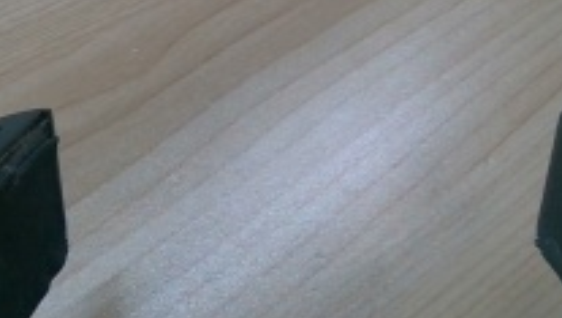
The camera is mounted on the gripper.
What's the straight distance from point (549, 17) over to point (134, 300) (inches)?
Answer:
5.5 inches.
Point (530, 224) is how far from point (99, 153) (inches)?
Answer:
4.0 inches.
Compute the depth of point (134, 300) in camera coordinates. (Unit: inches)
Answer:
4.7 inches.
how far between point (107, 120) and point (395, 93)
(Unit: inches)
Answer:
2.9 inches.
Which is farther away in this picture, point (457, 139) or point (549, 17)?
Answer:
Point (549, 17).
Guess how far point (107, 120) is from the lens. (Unit: inches)
Answer:
5.6 inches.
